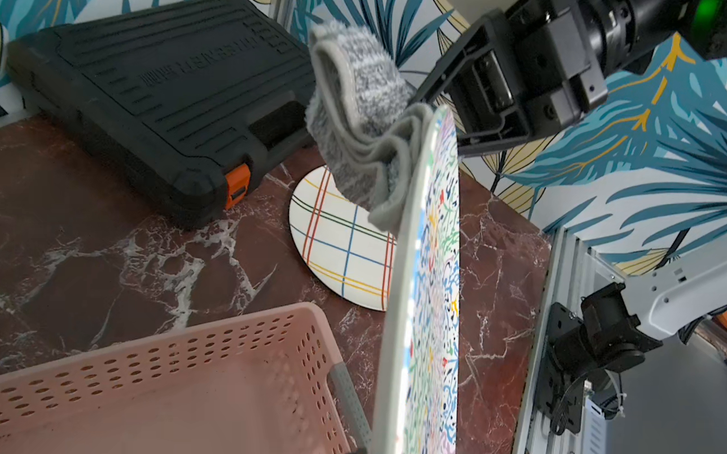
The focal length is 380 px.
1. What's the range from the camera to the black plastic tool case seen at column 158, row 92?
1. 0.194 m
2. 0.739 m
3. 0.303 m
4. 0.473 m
4. 0.473 m
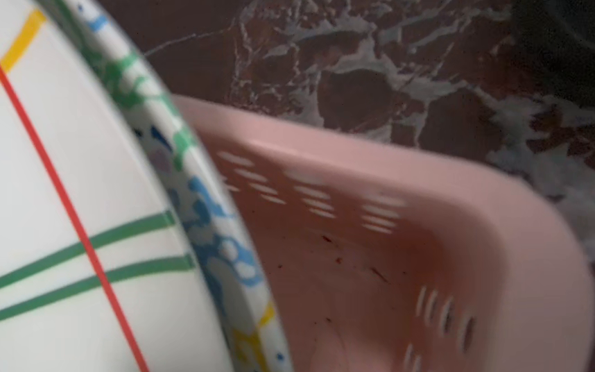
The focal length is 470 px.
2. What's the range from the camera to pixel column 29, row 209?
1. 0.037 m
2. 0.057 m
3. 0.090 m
3. 0.090 m
